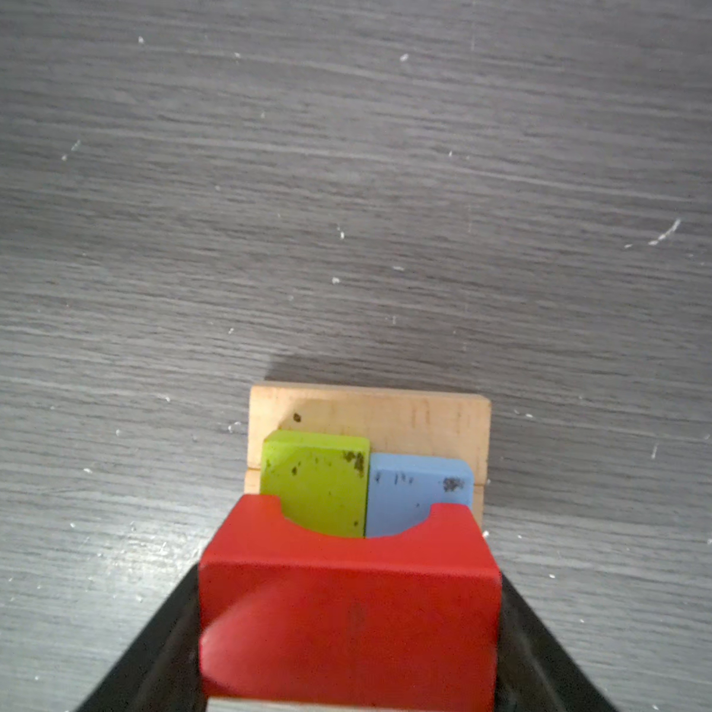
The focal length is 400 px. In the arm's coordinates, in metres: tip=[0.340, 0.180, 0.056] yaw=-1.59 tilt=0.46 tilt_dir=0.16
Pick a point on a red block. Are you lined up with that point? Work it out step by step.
Red block: pixel (349, 617)
Where the gripper would land: (359, 585)
Error right in the image ≈ 0.000 m
Error up in the image ≈ 0.004 m
Image right, in the arm's axes = (cos(yaw), sin(yaw)) = (cos(-1.59), sin(-1.59)) = (-0.019, -1.000)
Image up, in the arm's axes = (-sin(yaw), cos(yaw)) = (1.000, -0.019)
Move = error right × image right + error up × image up = 0.000 × (-0.019, -1.000) + 0.004 × (1.000, -0.019) = (0.004, 0.000) m
New position = tip + move = (0.340, 0.180) + (0.004, 0.000) = (0.344, 0.180) m
Distance to move = √(0.004² + 0.000²) = 0.004 m
Lined up (within 0.02 m)? 0.004 < 0.02, so yes
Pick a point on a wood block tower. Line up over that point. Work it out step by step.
Wood block tower: pixel (371, 409)
Where the gripper would land: (359, 585)
Error right in the image ≈ 0.001 m
Error up in the image ≈ 0.036 m
Image right, in the arm's axes = (cos(yaw), sin(yaw)) = (cos(-1.59), sin(-1.59)) = (-0.019, -1.000)
Image up, in the arm's axes = (-sin(yaw), cos(yaw)) = (1.000, -0.019)
Move = error right × image right + error up × image up = 0.001 × (-0.019, -1.000) + 0.036 × (1.000, -0.019) = (0.036, -0.002) m
New position = tip + move = (0.340, 0.180) + (0.036, -0.002) = (0.376, 0.178) m
Distance to move = √(0.036² + (-0.002)²) = 0.036 m
Lined up already (within 0.02 m)? 0.036 ≥ 0.02, so no
